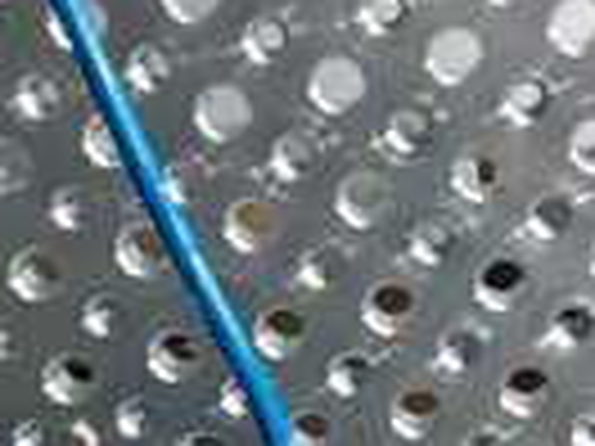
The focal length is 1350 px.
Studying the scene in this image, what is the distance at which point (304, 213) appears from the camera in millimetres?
235

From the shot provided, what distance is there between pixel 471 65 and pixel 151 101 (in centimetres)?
5.4

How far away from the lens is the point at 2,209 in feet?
0.78

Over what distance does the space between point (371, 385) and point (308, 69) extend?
57 mm

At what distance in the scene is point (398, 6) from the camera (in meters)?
0.23

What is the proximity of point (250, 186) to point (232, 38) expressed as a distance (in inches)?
0.99

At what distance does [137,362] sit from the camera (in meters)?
0.24

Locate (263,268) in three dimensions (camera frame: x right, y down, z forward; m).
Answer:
(-0.006, 0.008, 0.237)

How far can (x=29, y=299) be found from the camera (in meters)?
0.24

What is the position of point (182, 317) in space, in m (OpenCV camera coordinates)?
(-0.020, 0.017, 0.241)

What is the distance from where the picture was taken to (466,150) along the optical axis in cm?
23.1

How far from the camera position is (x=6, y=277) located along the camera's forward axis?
0.24m

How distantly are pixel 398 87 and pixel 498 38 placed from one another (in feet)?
0.06

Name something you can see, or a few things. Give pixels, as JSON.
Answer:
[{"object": "blue cable", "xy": [119, 110]}]

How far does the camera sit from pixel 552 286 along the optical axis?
0.23 metres
